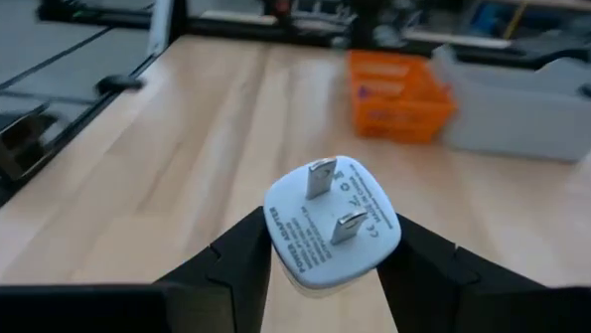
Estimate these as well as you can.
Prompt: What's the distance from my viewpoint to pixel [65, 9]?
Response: 58.8 cm.

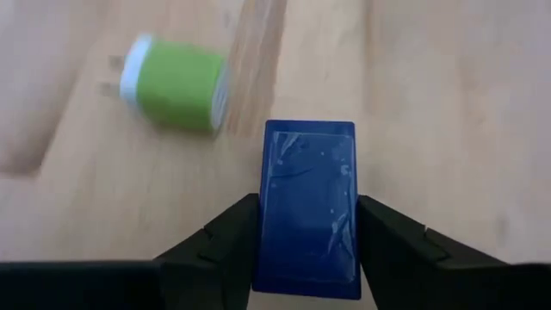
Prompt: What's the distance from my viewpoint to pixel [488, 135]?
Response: 12.7 cm.

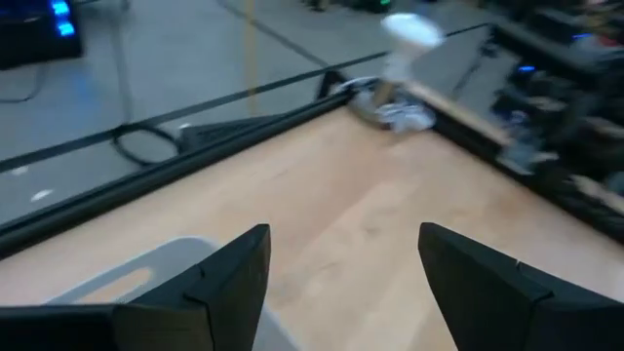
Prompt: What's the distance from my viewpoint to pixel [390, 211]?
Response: 42.2 cm.

